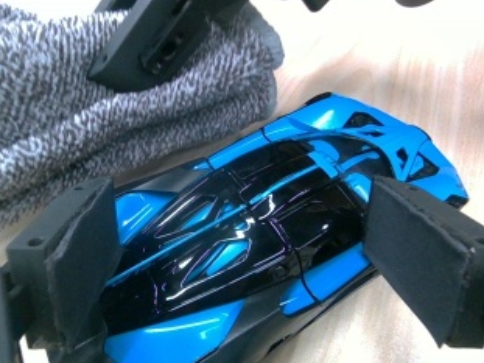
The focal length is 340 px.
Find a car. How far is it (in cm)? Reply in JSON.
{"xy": [238, 225], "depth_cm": 9.4}
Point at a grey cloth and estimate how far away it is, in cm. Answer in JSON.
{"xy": [0, 128], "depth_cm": 9.9}
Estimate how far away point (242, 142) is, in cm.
12.4
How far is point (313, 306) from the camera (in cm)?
9.0
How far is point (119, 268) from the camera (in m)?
0.094
